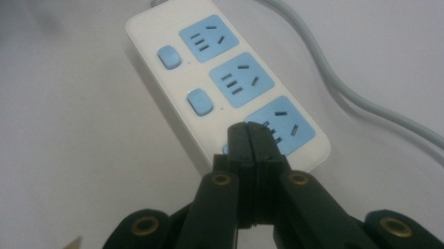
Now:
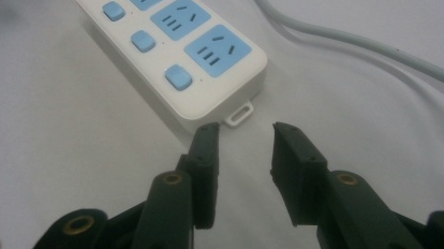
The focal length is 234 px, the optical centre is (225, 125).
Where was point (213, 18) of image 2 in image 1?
[277, 87]
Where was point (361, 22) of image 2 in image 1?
[421, 102]
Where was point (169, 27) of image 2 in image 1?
[229, 89]
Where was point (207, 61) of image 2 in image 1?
hidden
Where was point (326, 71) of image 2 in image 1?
[380, 155]
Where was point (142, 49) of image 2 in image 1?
[199, 113]
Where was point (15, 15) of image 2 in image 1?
[55, 28]
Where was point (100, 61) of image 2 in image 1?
[143, 101]
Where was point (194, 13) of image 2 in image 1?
[257, 76]
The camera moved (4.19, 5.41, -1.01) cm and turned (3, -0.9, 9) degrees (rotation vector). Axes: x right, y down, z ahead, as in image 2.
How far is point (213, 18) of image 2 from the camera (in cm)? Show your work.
Same point in image 1: (277, 87)
Lens distortion: small
With the camera's turn undone = (277, 87) rotated by (-3, 0.9, -9) degrees = (275, 91)
Disparity in y = 91 − 18 = 73 px
Pixels from centre = 91 − 125 = -34 px
Depth = (focal length × move down − pixels from centre × move ahead) / disparity = (234 × 5.41 − (-34) × (-1.01)) / 73 = (1265.94 − 34.34) / 73 = 1231.6 / 73 = 16.9 cm
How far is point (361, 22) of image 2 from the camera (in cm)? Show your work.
Same point in image 1: (421, 102)
Lens distortion: small
With the camera's turn undone = (421, 102) rotated by (-3, 0.9, -9) degrees = (421, 83)
Disparity in y = 83 − 22 = 61 px
Pixels from centre = 83 − 125 = -42 px
Depth = (focal length × move down − pixels from centre × move ahead) / disparity = (234 × 5.41 − (-42) × (-1.01)) / 61 = (1265.94 − 42.42) / 61 = 1223.52 / 61 = 20.1 cm
